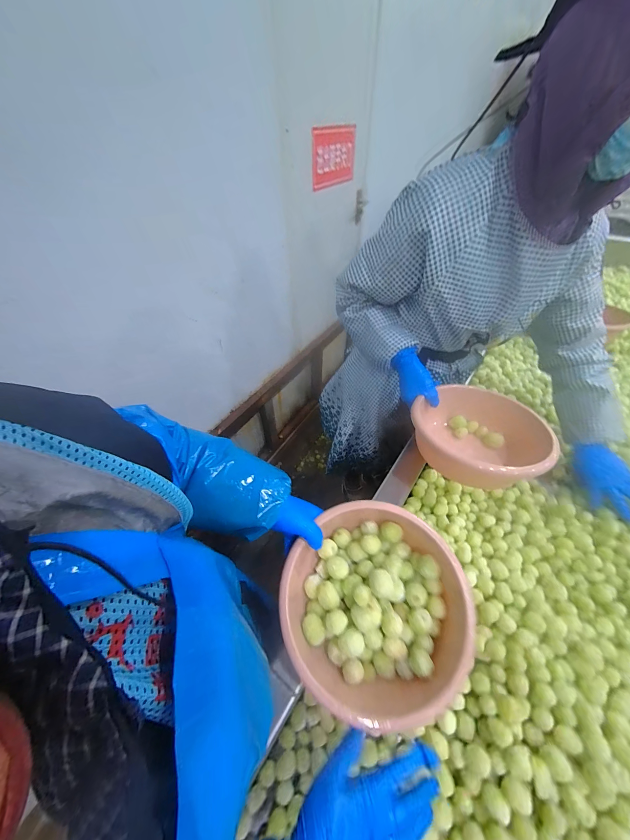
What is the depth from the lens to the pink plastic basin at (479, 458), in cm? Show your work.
Edges: (410, 411), (560, 454)
Actual size parallel to the image plane ~ 30.4 cm
Size in pixels = sqrt((560 - 410)**2 + (454 - 411)**2) = 156 px
Focal length ~ 280 px
Depth = focal length * actual size / size in pixels = 280 * 30.4 / 156 = 54.6 cm
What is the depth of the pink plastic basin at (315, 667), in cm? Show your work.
Edges: (376, 501), (376, 735)
Actual size parallel to the image plane ~ 31.6 cm
Size in pixels = 735 - 501 = 234 px
Depth = focal length * actual size / size in pixels = 280 * 31.6 / 234 = 37.8 cm
